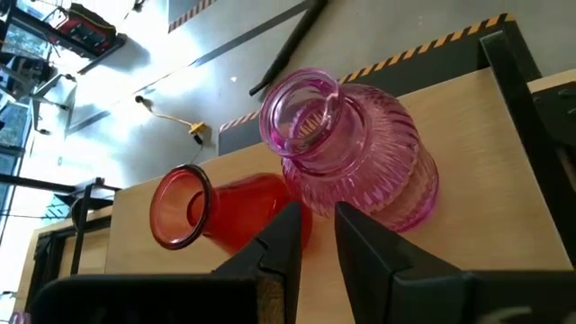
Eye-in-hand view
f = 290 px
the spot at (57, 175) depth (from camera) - 2.76 m
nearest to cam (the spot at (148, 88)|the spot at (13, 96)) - the spot at (148, 88)
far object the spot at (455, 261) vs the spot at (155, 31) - the spot at (155, 31)
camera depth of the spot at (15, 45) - 2.88 m
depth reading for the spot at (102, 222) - 0.61 m
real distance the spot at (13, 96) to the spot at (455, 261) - 3.93 m
